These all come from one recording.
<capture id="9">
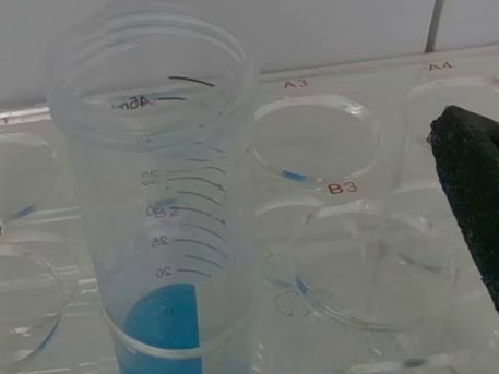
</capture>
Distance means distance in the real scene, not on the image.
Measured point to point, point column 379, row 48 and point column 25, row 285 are 18 cm apart.
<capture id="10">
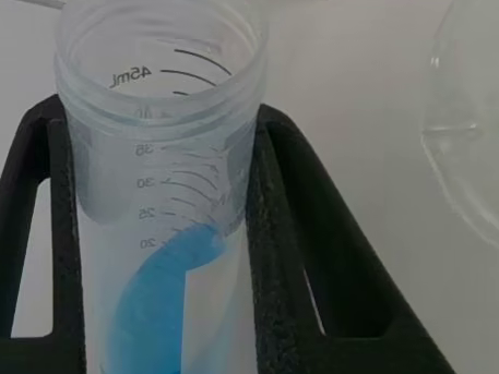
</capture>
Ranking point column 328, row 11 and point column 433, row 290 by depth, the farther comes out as point column 328, row 11.
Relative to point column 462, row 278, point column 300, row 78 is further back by 11 cm.
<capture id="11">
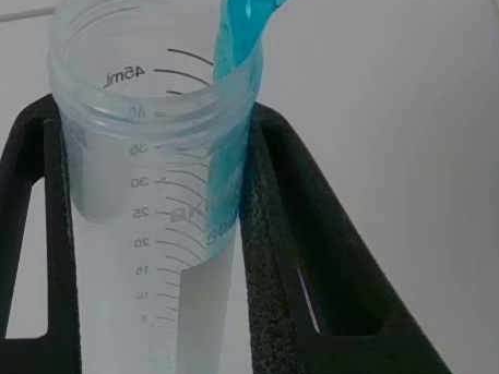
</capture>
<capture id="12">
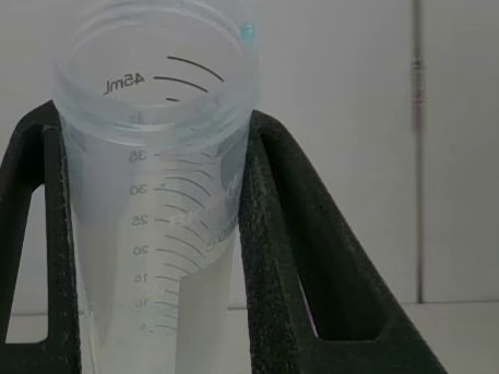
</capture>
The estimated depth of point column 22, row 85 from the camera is 39 cm.
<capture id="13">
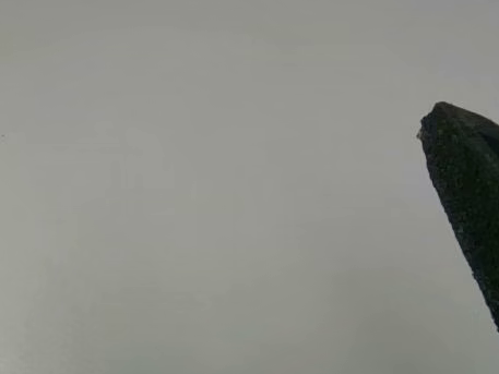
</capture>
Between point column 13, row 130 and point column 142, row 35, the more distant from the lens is point column 142, row 35.
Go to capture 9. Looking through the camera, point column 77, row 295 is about 22 cm away.
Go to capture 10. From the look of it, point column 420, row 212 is 36 cm from the camera.
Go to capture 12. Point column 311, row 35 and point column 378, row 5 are 3 cm apart.
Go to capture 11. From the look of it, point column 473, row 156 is 38 cm from the camera.
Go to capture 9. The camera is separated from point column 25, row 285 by 22 cm.
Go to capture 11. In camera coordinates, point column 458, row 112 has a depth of 38 cm.
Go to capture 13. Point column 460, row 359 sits 26 cm from the camera.
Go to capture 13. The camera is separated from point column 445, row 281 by 29 cm.
